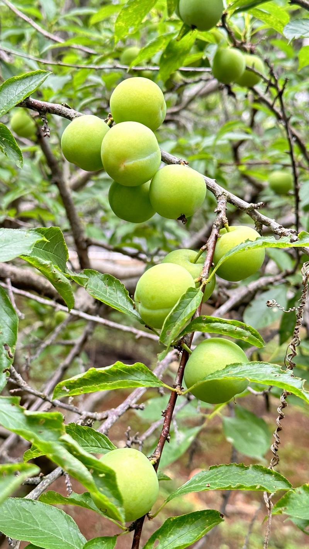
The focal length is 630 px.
What's the camera's distance to the pale green fruit near x=132, y=481 in m? Round it.
It's about 0.29 metres away.
Does the pale green fruit near x=132, y=481 surpass 0.06 metres in width? Yes or no?
No
how far the green leaf near x=234, y=480 from the pale green fruit near x=132, y=481
In m, please. Round it.
Best guess: 0.06 metres.
